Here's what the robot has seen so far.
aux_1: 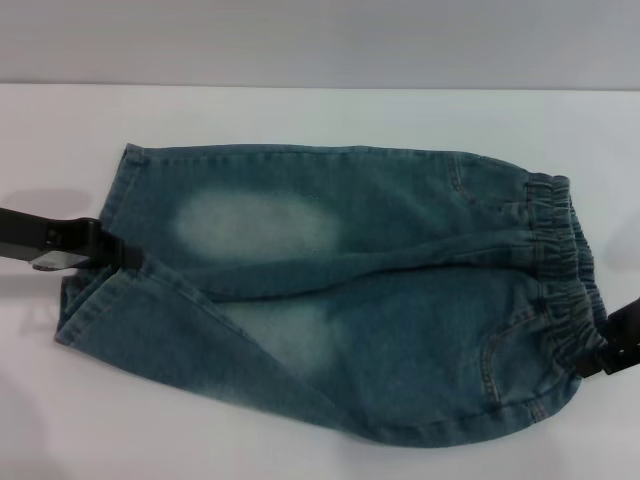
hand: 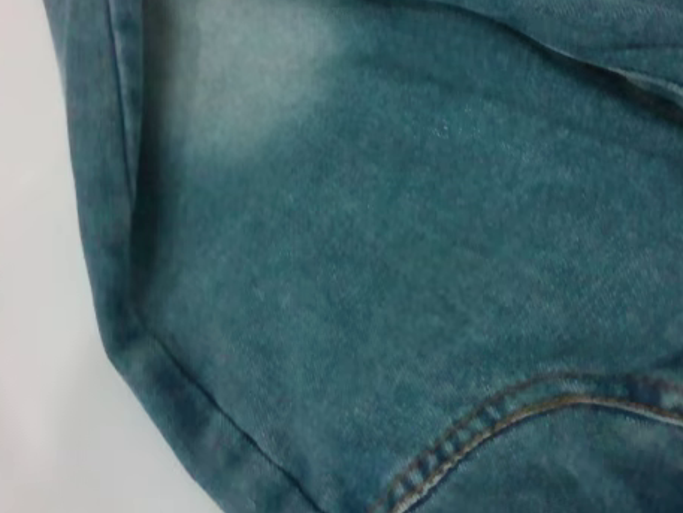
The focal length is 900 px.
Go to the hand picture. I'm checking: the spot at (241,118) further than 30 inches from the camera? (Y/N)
N.
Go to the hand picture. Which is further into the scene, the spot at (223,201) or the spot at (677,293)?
The spot at (223,201).
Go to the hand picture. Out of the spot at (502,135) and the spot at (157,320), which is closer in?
The spot at (502,135).
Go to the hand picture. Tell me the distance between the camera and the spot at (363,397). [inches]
10.4 inches.
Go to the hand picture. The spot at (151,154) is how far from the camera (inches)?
13.4 inches.
